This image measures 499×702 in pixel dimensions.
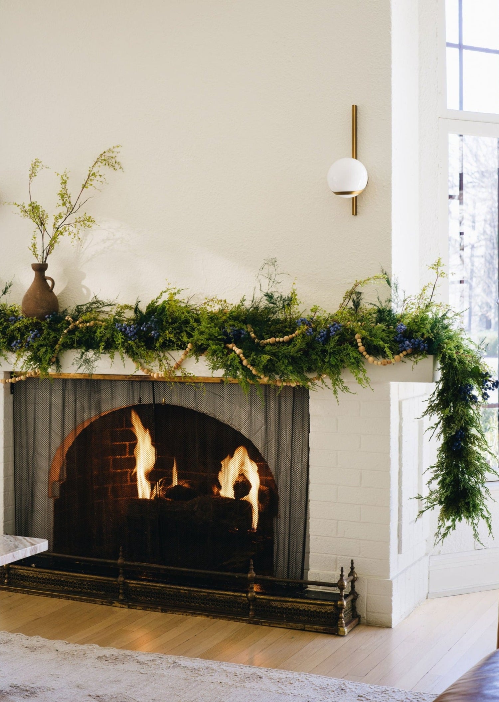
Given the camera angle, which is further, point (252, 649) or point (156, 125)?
point (156, 125)

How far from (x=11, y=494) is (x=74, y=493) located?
0.41 metres

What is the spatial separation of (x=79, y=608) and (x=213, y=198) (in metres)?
2.20

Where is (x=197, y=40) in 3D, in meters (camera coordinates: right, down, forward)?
(-0.27, -1.60, 3.80)

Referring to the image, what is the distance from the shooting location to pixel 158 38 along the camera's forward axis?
389 cm

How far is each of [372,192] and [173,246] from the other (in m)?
1.07

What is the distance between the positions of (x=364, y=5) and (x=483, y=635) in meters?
3.00

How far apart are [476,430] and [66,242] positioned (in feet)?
7.83

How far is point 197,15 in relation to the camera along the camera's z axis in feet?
12.5

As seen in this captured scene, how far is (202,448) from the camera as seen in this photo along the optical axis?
152 inches

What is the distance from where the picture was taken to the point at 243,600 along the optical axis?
11.7 feet

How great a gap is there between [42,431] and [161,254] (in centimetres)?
125

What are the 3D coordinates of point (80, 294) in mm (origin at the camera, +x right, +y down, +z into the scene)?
(-933, -313, 4078)

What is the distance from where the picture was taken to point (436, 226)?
410cm

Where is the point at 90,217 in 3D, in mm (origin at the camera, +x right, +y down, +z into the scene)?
(-867, -733, 4047)

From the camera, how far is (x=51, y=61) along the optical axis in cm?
414

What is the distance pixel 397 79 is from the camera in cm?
356

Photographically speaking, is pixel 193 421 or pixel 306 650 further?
pixel 193 421

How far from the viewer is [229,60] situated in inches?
147

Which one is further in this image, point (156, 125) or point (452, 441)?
point (156, 125)

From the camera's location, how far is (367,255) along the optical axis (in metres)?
3.50
